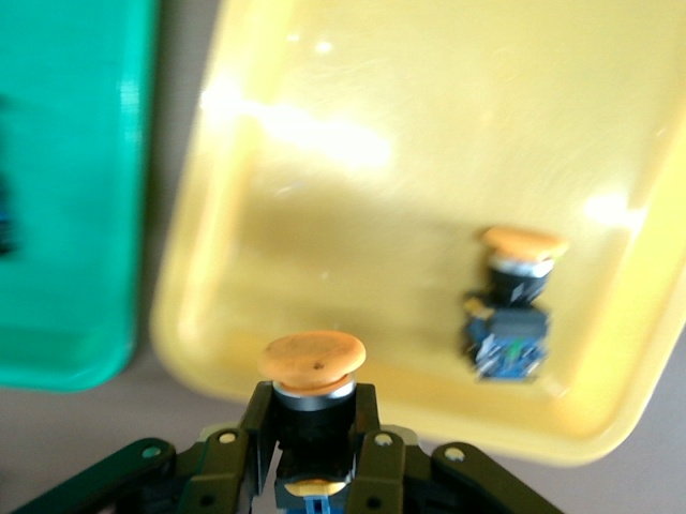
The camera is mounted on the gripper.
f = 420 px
Operator: Compute the depth of pixel 164,483 in camera coordinates. Roughly is fine.
Robot: Roughly 11 centimetres.
Operator: Compute the depth of pixel 181,47 in camera coordinates. Roughly is fine.
Robot: Roughly 19 centimetres.
Operator: Compute the depth of the yellow tray at 355,214 in camera coordinates. Roughly is fine.
Robot: Roughly 22 centimetres.
Operator: Compute the depth of the orange-capped button at 312,364 in camera coordinates. Roughly is fine.
Robot: Roughly 14 centimetres.
Operator: Compute the depth of pixel 609,97 in camera coordinates. Roughly is fine.
Robot: Roughly 22 centimetres.
Operator: Compute the depth of pixel 27,314 in camera coordinates. Roughly is fine.
Robot: Roughly 21 centimetres.
Operator: Which sits further from the lens, pixel 140,343 or pixel 295,456?
Robot: Pixel 140,343.
